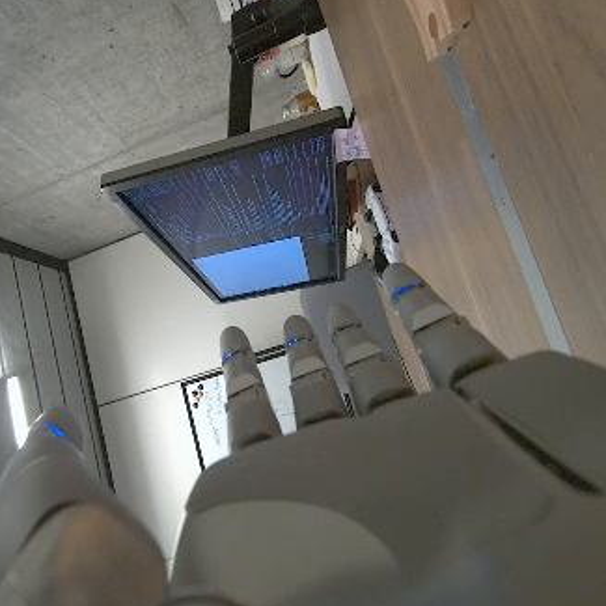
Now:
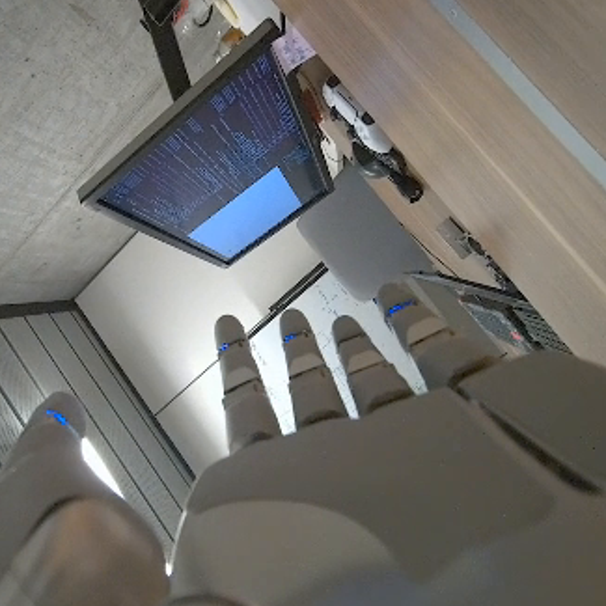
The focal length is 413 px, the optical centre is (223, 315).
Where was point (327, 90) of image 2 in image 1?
[370, 192]
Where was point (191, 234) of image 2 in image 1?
[196, 259]
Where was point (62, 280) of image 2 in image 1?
[62, 239]
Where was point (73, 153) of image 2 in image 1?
[120, 131]
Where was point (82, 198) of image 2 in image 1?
[105, 184]
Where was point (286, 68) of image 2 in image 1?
[339, 157]
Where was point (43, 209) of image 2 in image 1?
[72, 168]
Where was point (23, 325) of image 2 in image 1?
[8, 264]
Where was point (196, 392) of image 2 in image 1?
[148, 401]
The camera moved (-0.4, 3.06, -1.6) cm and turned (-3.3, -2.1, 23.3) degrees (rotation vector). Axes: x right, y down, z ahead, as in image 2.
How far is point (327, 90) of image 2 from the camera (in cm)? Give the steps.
In image 1: (370, 192)
Lens distortion: small, but non-square pixels can throw off triangulation
Depth by eye ≈ 73.4 cm
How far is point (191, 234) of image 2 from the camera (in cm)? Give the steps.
In image 1: (196, 259)
Lens distortion: small, but non-square pixels can throw off triangulation
Depth by eye ≈ 93.8 cm
